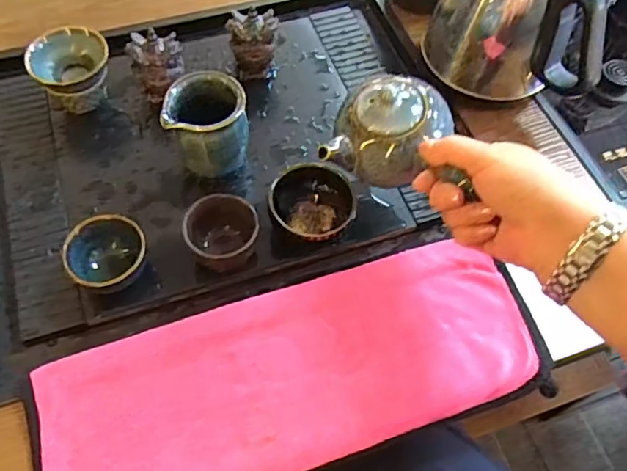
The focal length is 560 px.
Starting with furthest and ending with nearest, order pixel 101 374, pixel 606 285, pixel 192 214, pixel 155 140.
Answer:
pixel 155 140 → pixel 192 214 → pixel 101 374 → pixel 606 285

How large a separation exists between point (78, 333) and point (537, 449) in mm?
782

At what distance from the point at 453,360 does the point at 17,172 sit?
419mm

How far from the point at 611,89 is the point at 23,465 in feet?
2.059

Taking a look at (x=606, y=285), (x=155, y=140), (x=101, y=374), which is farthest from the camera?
(x=155, y=140)

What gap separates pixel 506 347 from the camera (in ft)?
1.453

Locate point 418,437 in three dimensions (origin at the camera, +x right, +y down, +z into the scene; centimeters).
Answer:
(8.7, 16.7, 46.3)

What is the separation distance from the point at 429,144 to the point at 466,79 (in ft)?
0.686

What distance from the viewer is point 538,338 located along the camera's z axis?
1.466 ft

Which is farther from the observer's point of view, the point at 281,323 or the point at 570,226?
the point at 281,323

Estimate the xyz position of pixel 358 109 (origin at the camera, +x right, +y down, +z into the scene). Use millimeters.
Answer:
(35, -98, 441)

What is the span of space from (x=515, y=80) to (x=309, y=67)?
21.5 cm

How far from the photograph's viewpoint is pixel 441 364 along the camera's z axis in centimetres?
43.6

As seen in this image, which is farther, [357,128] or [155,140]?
[155,140]

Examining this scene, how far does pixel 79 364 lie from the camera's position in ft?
1.374

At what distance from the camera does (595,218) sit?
0.312 metres

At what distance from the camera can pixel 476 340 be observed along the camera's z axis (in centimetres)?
44.7

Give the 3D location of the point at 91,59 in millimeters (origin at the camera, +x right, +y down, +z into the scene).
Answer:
(-217, -171, 551)

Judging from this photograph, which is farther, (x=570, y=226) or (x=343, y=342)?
(x=343, y=342)

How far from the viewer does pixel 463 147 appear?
1.211 feet

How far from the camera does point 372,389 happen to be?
1.381 ft

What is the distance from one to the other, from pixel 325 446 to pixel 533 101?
0.408 metres

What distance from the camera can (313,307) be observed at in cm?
45.0
